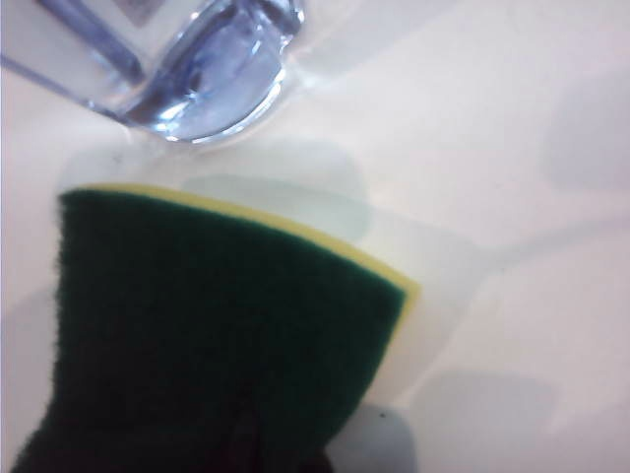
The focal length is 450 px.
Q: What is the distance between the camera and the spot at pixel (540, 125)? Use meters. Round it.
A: 0.10 meters.
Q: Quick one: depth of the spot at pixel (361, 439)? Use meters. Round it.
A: 0.10 meters.
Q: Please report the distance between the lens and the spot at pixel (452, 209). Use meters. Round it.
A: 0.10 meters.
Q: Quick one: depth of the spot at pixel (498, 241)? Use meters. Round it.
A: 0.10 meters.
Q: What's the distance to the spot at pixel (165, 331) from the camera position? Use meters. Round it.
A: 0.11 meters.
